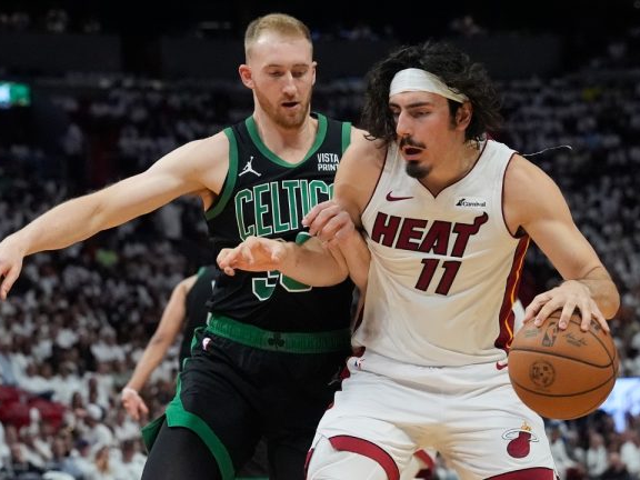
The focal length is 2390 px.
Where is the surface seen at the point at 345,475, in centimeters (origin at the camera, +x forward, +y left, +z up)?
(819, -9, -80)

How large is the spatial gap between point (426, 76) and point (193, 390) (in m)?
1.62

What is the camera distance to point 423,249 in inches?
345

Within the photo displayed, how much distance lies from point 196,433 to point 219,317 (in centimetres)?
82

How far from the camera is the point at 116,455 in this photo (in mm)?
25440

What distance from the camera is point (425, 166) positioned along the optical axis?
28.4 feet

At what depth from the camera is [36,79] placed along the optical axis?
178 feet

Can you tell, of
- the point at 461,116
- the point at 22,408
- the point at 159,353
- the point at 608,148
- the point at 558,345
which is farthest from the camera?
the point at 608,148

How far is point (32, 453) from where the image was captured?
81.9 ft

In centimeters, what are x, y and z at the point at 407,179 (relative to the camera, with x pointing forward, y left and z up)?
(891, -32, 23)

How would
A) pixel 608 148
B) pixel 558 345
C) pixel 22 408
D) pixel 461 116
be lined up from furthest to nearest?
pixel 608 148 → pixel 22 408 → pixel 461 116 → pixel 558 345

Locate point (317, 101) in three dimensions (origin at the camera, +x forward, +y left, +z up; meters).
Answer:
(60.16, 0.07, 3.47)

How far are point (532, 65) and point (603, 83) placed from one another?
11.7 ft

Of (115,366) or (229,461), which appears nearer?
(229,461)

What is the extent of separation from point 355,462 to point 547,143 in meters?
50.3

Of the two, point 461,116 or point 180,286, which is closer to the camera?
point 461,116

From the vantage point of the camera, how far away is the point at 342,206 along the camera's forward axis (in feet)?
29.4

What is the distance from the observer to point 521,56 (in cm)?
6443

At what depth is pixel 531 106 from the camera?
60183 mm

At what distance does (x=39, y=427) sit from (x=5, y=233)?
567 inches

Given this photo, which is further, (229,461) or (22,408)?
(22,408)

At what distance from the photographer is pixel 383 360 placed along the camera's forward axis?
29.2ft

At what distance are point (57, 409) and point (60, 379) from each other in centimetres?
190
